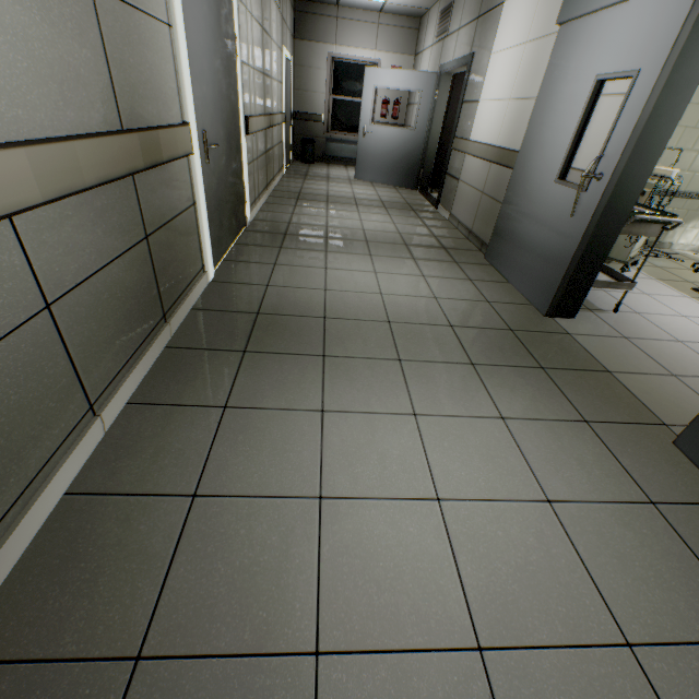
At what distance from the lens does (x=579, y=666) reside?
1.07m

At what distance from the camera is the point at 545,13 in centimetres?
343

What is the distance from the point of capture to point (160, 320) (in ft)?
6.97

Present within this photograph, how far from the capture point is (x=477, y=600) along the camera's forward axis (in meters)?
1.19

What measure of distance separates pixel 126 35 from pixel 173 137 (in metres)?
0.48

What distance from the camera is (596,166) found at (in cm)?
256

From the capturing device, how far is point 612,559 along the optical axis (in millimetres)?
1351

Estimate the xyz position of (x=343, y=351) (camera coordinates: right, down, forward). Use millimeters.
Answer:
(-40, 11, 2328)

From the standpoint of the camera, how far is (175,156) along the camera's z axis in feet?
6.84

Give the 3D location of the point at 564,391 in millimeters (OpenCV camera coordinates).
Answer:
(1356, 266, 2209)

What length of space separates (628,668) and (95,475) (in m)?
1.98

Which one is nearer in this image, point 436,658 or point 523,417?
point 436,658

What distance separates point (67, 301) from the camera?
1.33 metres

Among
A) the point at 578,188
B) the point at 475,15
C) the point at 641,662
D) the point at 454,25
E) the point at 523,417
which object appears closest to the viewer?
the point at 641,662

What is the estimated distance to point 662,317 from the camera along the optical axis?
3.35 meters

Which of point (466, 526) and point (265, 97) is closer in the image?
point (466, 526)

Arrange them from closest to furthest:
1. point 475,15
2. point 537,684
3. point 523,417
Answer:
point 537,684, point 523,417, point 475,15

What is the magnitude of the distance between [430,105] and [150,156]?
677cm

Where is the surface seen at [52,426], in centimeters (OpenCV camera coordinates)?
(-110, 29, 129)

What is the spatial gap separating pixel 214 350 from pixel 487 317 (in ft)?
7.14

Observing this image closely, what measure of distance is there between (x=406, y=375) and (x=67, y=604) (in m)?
1.77

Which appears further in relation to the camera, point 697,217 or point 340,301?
point 697,217

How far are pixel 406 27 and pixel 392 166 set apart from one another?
3.98m
